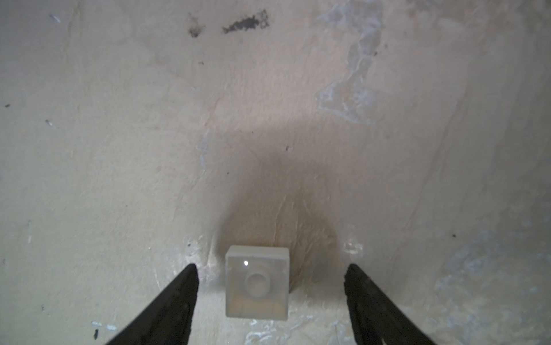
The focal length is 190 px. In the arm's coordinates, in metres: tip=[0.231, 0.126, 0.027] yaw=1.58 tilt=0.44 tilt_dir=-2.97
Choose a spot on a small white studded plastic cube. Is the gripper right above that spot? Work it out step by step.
Small white studded plastic cube: at (257, 266)
Spot straight below the gripper: (270, 281)
Gap right in the picture ≈ -0.007 m
Gap up in the picture ≈ 0.006 m
Picture right, in the arm's axes = (cos(yaw), sin(yaw)) = (cos(1.58), sin(1.58)) = (-0.009, 1.000)
Picture up, in the arm's axes = (-sin(yaw), cos(yaw)) = (-1.000, -0.009)
Move = gap right × picture right + gap up × picture up = -0.007 × (-0.009, 1.000) + 0.006 × (-1.000, -0.009) = (-0.006, -0.007) m
Goal = tip + move = (0.231, 0.126) + (-0.006, -0.007) = (0.225, 0.119) m
Length of the move = √((-0.006)² + (-0.007)²) = 0.009 m
Lined up (within 0.02 m)? 0.009 < 0.02, so yes
